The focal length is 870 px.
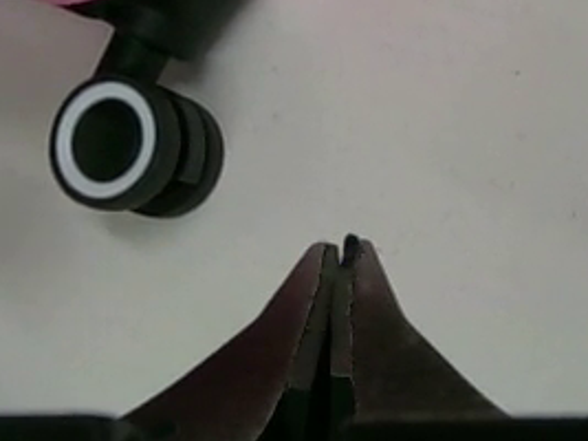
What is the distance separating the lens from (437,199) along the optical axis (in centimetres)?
32.0

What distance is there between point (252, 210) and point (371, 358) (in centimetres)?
26.8

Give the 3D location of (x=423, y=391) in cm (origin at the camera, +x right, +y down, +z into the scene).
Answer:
(1.3, 1.6, 8.4)

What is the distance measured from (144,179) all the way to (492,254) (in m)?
0.133

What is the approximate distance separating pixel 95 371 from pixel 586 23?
24.9 centimetres

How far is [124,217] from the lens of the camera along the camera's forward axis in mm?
394

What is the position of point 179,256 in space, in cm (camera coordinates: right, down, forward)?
(-4.7, 1.5, 37.5)

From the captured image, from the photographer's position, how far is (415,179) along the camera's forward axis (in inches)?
12.82

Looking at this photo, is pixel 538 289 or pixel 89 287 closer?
pixel 538 289

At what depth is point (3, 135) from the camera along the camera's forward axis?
1.443 feet

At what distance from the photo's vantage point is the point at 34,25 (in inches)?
17.32

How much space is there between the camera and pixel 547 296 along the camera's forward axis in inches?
11.60

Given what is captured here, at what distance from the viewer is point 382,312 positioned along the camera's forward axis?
11.0 cm

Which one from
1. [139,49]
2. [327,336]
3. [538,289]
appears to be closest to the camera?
[327,336]

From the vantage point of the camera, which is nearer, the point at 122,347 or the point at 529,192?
the point at 529,192

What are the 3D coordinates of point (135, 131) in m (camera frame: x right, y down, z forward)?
(-0.060, -0.034, 0.336)

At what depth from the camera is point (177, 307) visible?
372 millimetres

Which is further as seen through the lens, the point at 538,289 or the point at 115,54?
the point at 115,54

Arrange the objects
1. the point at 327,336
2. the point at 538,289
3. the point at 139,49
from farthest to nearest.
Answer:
the point at 139,49 > the point at 538,289 > the point at 327,336

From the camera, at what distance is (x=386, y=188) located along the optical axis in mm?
331

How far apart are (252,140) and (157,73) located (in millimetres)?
47

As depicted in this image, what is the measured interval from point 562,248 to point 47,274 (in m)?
0.236

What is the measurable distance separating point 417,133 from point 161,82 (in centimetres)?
12.7
